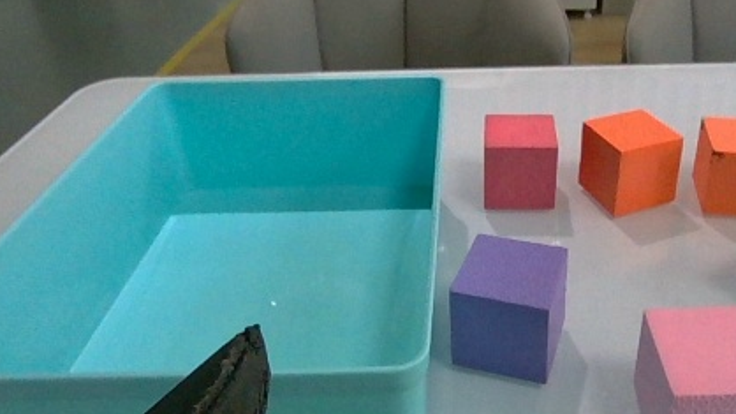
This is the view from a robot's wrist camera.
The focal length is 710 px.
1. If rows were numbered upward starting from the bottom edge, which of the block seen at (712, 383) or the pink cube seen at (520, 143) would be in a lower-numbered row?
the block
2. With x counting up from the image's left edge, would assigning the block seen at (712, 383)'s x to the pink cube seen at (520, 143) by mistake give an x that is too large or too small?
too large
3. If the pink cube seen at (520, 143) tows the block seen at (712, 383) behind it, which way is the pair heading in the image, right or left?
left
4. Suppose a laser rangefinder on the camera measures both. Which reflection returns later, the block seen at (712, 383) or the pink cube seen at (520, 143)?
the pink cube
